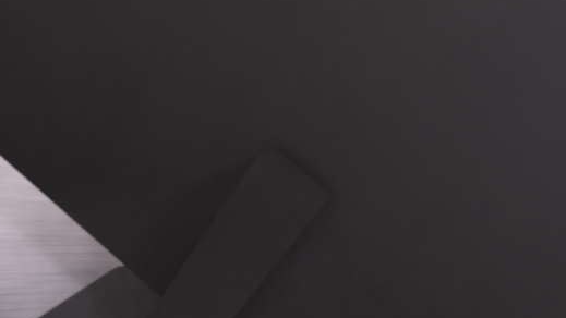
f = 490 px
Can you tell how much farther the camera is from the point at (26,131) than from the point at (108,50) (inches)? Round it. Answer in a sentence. The range offset of the point at (26,131) beyond the point at (108,50) is 2 in.
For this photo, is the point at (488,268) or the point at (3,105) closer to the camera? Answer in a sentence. In the comparison between the point at (488,268) and the point at (3,105), the closer to the camera is the point at (488,268).
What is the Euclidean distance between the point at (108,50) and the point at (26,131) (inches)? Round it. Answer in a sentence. As the crow flies, the point at (108,50) to the point at (26,131) is 5 in.
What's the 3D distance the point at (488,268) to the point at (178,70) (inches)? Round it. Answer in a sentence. The Euclidean distance from the point at (488,268) to the point at (178,70) measures 10 in.
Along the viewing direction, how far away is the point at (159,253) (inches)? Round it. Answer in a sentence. The point at (159,253) has a depth from the camera of 17 in.
